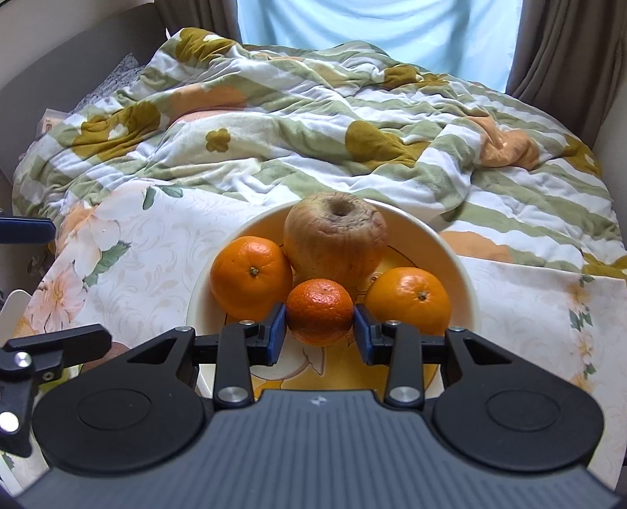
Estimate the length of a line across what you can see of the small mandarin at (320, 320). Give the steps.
Real span ≈ 3.3 cm
Opposite edges: (320, 278), (320, 347)
Span in pixels = 347 - 278 = 69 px
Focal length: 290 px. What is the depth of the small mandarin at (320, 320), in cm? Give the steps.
Distance = focal length × real span / span in pixels = 290 × 3.3 / 69 = 13.9 cm
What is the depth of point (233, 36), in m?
1.097
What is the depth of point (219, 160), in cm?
61.4
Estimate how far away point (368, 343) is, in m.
0.099
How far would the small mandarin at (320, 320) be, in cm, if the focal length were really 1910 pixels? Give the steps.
Distance = focal length × real span / span in pixels = 1910 × 3.3 / 69 = 91.3 cm
